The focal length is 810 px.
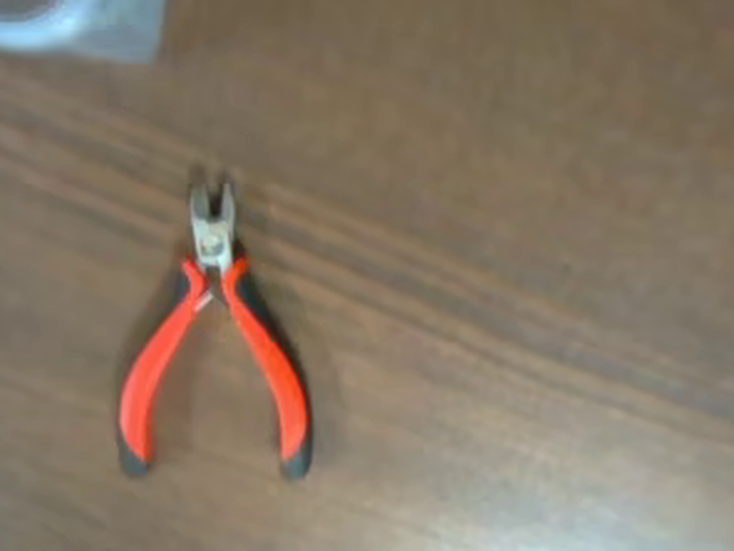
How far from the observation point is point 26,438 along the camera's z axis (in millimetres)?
303

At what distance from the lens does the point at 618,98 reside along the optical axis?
0.289m

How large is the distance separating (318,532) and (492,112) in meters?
0.169

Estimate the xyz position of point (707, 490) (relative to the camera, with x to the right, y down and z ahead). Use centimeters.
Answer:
(13.3, 8.3, 30.1)

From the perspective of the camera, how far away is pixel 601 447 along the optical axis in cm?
30.0

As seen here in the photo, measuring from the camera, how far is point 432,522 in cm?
30.4

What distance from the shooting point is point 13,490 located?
0.305 m

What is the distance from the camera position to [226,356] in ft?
0.982

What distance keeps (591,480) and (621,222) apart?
0.325 feet

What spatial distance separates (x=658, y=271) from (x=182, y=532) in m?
0.204

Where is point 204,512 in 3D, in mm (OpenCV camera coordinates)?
(-61, 90, 305)

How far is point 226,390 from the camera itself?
11.83 inches

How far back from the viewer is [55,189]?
29.5cm

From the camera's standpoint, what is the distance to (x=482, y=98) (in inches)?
11.40

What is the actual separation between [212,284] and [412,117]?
0.094 meters

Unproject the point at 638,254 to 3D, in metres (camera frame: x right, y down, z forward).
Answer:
(0.101, -0.008, 0.293)

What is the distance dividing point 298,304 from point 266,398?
37 mm

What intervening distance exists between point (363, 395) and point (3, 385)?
5.19 inches
